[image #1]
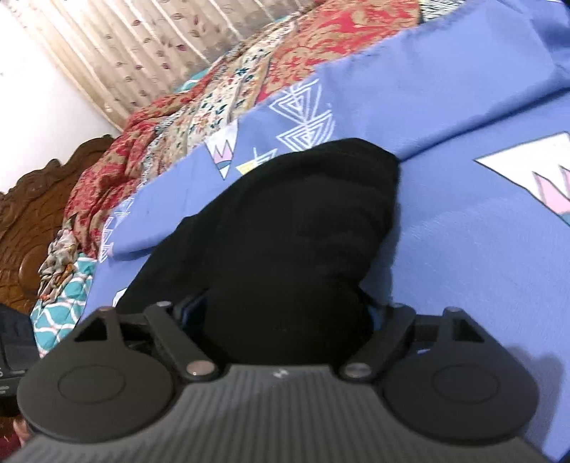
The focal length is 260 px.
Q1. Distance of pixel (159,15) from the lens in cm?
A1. 82

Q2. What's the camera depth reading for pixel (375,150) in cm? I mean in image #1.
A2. 17

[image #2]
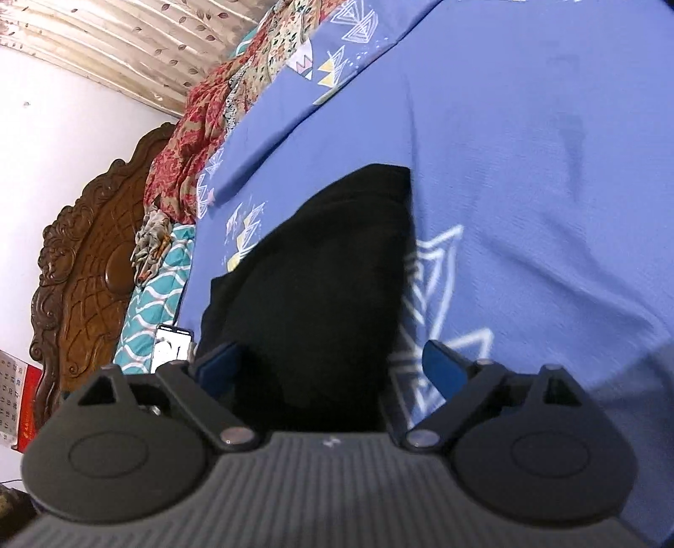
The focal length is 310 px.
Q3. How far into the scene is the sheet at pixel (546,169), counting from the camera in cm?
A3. 12

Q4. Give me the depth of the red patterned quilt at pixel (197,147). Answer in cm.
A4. 95

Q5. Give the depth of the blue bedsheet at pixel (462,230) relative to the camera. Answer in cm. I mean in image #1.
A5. 13

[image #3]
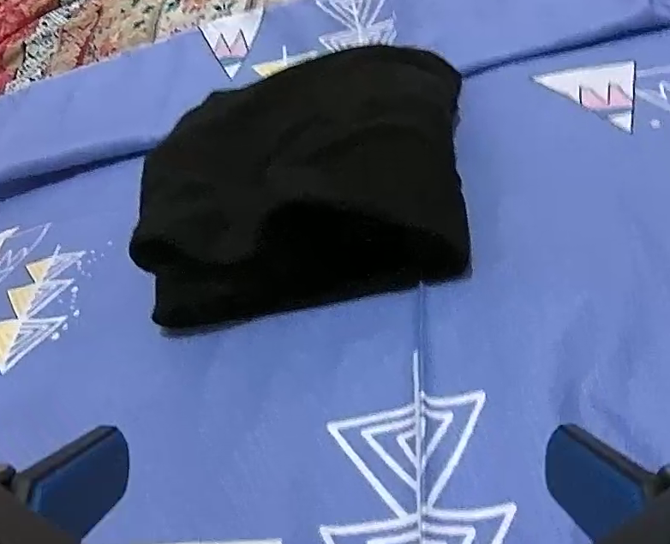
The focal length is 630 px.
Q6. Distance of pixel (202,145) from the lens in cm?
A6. 43

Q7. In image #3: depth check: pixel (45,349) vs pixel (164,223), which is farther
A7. pixel (45,349)

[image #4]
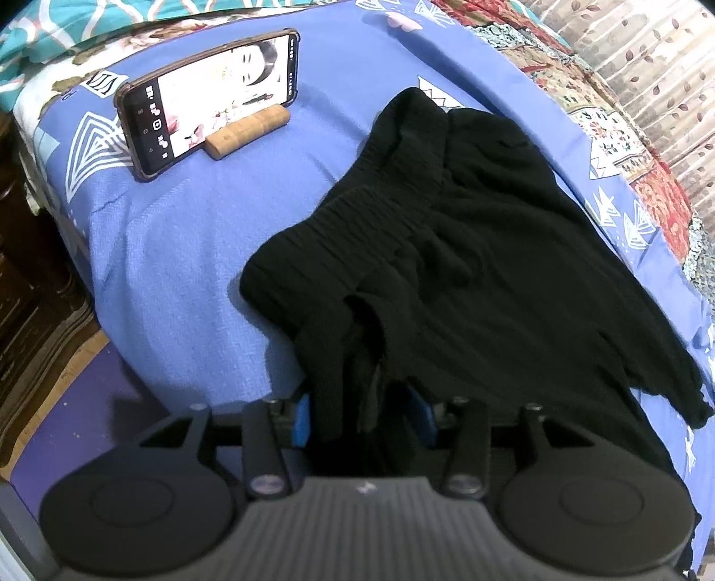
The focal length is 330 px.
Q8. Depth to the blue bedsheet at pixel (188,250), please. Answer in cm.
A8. 18

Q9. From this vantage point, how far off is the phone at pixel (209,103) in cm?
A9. 19

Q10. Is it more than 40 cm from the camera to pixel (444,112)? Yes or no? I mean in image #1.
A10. No.

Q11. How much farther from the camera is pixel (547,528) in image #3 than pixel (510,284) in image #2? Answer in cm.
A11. 11

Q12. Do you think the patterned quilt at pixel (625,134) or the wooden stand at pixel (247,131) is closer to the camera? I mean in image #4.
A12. wooden stand

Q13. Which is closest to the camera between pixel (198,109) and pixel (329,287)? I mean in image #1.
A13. pixel (329,287)

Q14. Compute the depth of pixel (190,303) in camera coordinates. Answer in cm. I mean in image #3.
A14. 38

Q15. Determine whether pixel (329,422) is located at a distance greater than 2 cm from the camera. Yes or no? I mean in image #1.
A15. Yes.

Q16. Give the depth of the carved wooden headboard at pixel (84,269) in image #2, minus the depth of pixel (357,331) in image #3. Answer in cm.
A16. 55

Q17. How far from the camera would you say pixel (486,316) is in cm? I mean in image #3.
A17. 32

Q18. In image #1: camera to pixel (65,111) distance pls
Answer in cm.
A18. 99

